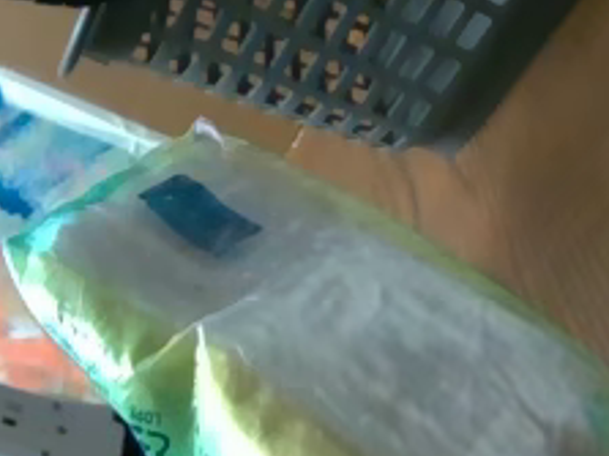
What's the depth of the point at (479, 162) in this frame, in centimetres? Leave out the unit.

62.0

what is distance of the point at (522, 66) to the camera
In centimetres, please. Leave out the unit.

61.0

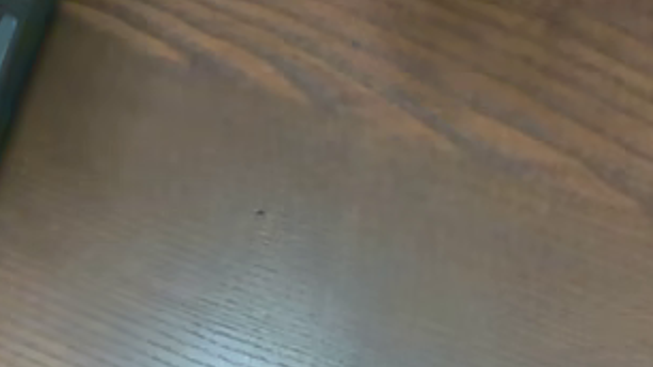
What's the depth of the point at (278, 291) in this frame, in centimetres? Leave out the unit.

32.8

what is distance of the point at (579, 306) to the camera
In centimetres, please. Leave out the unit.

31.6

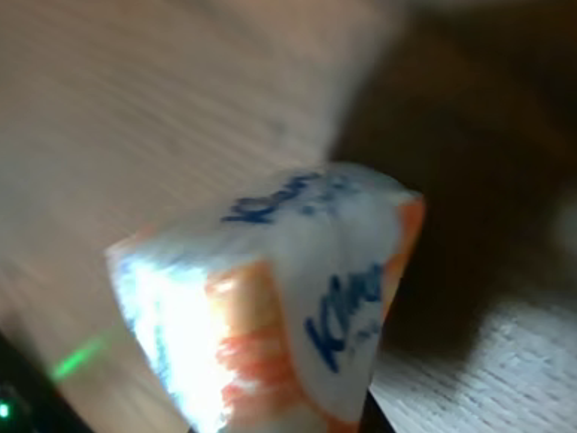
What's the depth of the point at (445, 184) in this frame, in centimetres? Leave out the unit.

8.3

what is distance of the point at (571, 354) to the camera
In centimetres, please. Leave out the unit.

8.3

